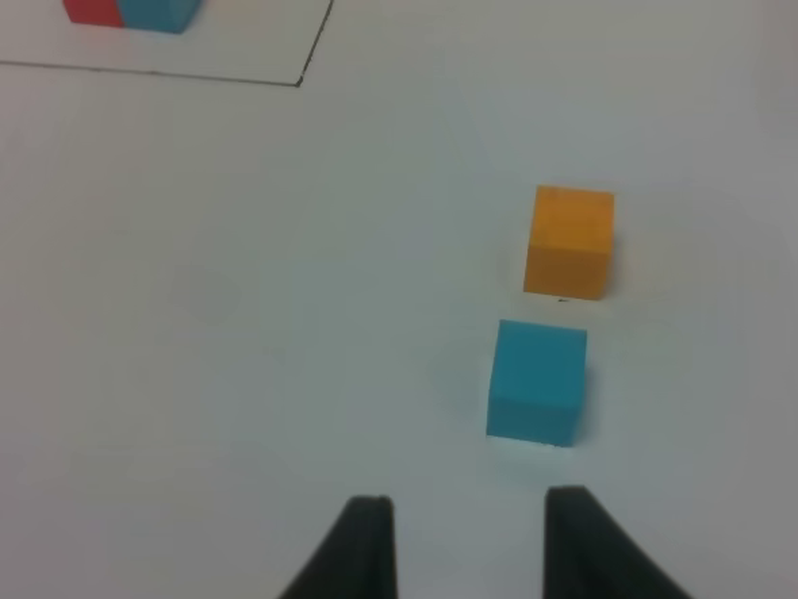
1. Operator check: the orange block seen at column 570, row 241 left or right of TCP?
Right.
2. Compared with the jaws, is the blue block seen at column 538, row 381 on the left or the right?
Right.
3. find the forward offset of the blue block seen at column 538, row 381 from the fingertips along the gripper's axis
8.8 inches.
4. How deep is the orange block seen at column 570, row 241 relative to the fingertips, in the gripper's pointing direction?
11.4 inches.
